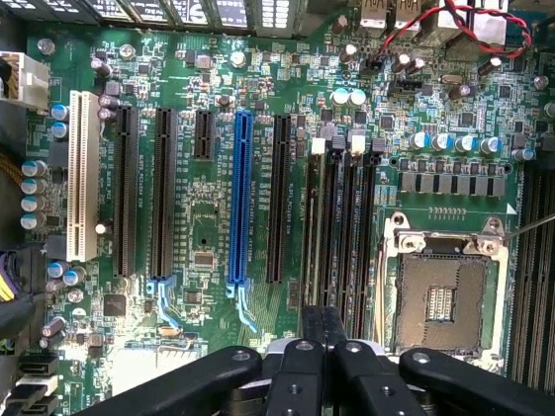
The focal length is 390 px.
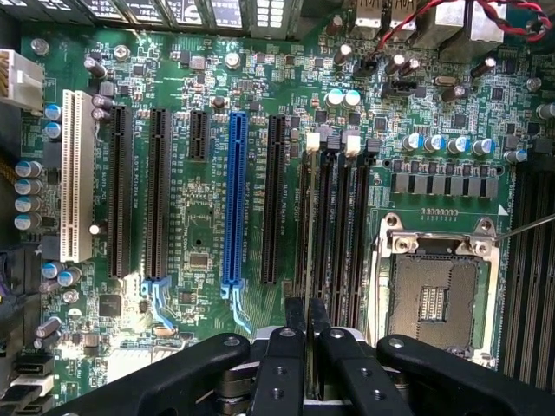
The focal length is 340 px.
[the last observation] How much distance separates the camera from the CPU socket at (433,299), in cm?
Roughly 19.7 cm.
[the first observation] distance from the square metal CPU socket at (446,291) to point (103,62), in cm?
About 22.3 cm apart.
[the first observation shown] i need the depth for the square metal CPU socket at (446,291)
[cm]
Roughly 21.9 cm.
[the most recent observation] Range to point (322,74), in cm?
That's 18.6 cm.
